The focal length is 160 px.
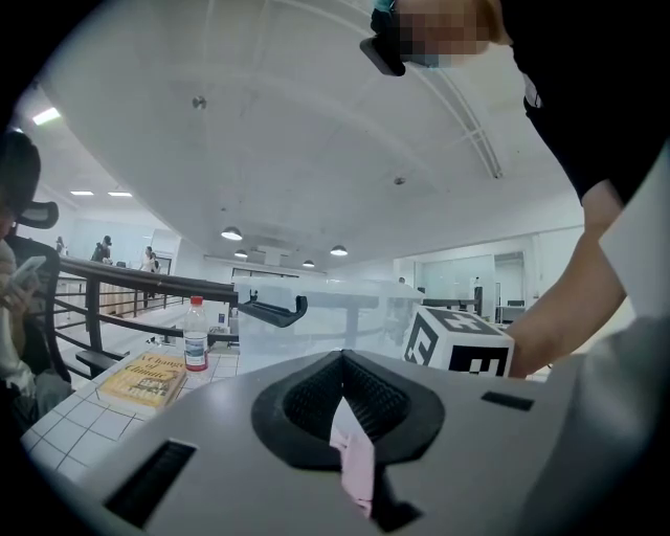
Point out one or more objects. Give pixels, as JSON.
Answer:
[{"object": "basket", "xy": [314, 314]}]

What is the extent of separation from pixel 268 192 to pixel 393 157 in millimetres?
3103

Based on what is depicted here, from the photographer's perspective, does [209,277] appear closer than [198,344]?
No

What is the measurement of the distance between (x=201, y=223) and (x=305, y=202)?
11.885 feet

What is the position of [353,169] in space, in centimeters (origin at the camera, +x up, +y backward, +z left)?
(215.1, -298.4, -34.0)

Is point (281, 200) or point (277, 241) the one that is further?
point (277, 241)

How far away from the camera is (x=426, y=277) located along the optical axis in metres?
5.310

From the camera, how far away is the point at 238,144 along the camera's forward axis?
7.312 ft

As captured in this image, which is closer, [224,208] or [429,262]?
[224,208]

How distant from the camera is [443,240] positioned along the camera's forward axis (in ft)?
10.482

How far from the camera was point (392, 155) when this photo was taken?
2.499m

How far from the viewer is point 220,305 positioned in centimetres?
642.4

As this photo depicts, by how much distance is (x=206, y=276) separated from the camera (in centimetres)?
594.7

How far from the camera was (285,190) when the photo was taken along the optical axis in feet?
12.123

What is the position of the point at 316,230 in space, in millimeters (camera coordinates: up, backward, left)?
(1495, -5731, 757)

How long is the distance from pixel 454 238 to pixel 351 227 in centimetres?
333.3

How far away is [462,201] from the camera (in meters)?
2.770

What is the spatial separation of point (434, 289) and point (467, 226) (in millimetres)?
2801
